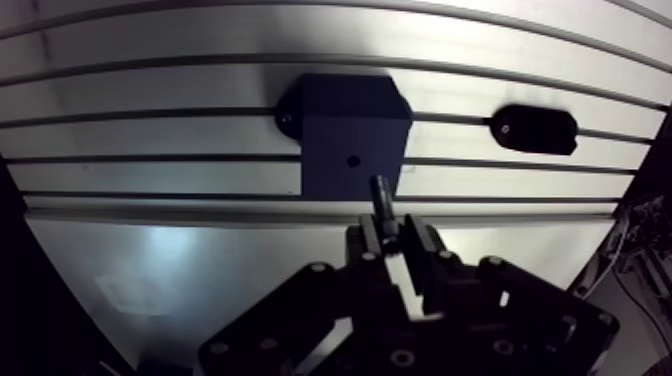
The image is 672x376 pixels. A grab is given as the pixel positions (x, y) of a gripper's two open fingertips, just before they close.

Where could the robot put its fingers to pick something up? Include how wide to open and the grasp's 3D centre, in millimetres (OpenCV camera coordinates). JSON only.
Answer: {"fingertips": [[523, 157], [548, 100]], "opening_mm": 68, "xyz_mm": [210, -60, 330]}

